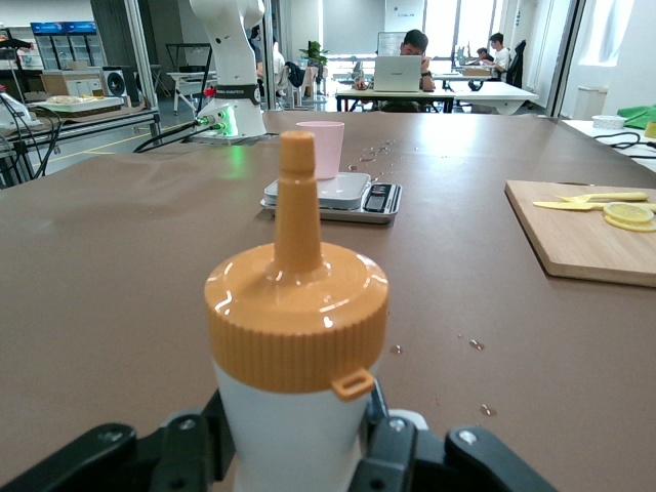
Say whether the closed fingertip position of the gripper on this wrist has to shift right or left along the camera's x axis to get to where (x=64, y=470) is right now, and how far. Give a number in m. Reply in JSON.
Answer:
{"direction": "left", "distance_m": 0.054}

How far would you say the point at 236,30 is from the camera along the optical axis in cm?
99.7

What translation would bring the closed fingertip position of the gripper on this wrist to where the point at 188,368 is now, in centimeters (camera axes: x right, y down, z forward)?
(-9.9, 3.4, 14.2)

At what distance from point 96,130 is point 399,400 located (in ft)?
5.841

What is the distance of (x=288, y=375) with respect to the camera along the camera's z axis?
0.307 ft

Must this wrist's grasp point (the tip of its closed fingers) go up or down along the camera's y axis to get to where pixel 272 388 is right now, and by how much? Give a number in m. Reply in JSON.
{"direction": "up", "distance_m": 0.026}

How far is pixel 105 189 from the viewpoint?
0.714m

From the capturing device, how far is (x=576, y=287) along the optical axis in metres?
0.409

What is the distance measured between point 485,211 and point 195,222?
1.430ft

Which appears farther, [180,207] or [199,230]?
[180,207]

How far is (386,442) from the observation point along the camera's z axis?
0.108 metres

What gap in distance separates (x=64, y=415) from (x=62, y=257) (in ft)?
0.895

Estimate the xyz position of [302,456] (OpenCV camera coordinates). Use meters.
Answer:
(-0.008, 0.058, 0.110)

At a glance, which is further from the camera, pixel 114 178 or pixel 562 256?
pixel 114 178

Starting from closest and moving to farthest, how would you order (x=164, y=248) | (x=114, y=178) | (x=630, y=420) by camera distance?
1. (x=630, y=420)
2. (x=164, y=248)
3. (x=114, y=178)

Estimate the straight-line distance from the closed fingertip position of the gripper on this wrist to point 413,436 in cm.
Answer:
6.4

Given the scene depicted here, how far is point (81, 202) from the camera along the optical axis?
65.1 centimetres

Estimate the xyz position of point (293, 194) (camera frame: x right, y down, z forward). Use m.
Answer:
(-0.009, -0.013, 0.095)

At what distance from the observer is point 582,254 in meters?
0.441

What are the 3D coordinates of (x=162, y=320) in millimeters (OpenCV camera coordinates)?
(-153, 66, 360)

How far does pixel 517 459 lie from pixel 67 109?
6.587 ft

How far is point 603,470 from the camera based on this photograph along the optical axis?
0.746ft

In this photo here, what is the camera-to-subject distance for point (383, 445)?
0.350 ft

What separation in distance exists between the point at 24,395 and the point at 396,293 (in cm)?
31.5

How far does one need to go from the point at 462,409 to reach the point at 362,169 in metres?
0.636

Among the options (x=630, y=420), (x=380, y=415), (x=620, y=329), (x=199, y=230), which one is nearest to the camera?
(x=380, y=415)

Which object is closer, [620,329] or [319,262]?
[319,262]
